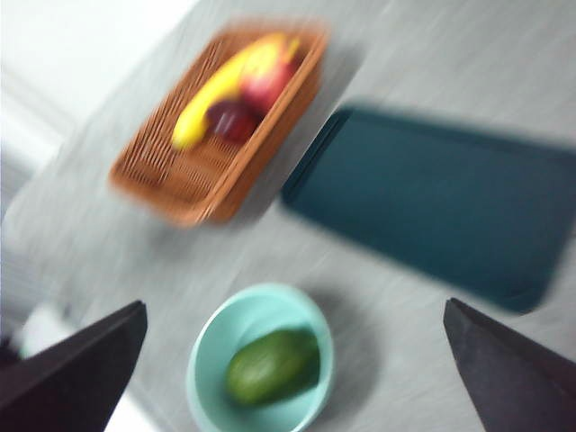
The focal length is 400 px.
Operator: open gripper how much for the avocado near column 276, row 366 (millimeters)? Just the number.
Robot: 49
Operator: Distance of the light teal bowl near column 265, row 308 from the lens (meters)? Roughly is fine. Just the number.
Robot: 0.36
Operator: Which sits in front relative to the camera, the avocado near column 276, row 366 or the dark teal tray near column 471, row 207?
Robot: avocado
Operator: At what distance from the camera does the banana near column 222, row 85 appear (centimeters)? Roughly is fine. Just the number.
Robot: 53
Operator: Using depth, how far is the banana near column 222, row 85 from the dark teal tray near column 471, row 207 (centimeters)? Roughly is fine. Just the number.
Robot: 34
